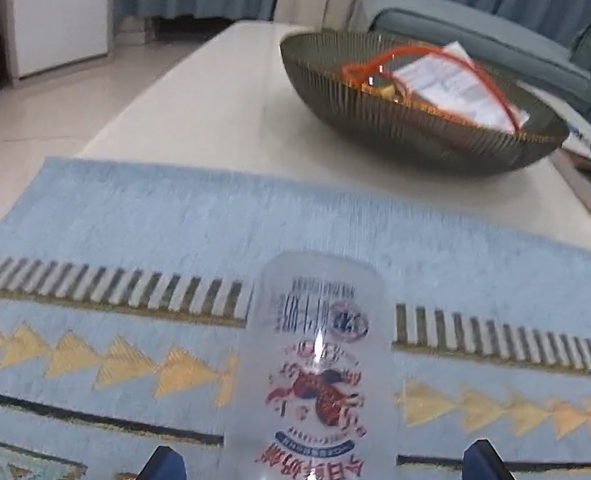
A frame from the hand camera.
pixel (541, 438) z distance from camera (metres): 0.173
pixel (65, 359) distance from lens (metres): 0.179
pixel (181, 89) z distance from camera (metres): 0.459
real distance pixel (541, 438) to pixel (416, 158) (metres): 0.220
range to pixel (316, 290) (metres): 0.164
pixel (104, 31) vs pixel (416, 158) nearer camera: pixel (416, 158)
lens-to-pixel (547, 415) distance (metres): 0.184
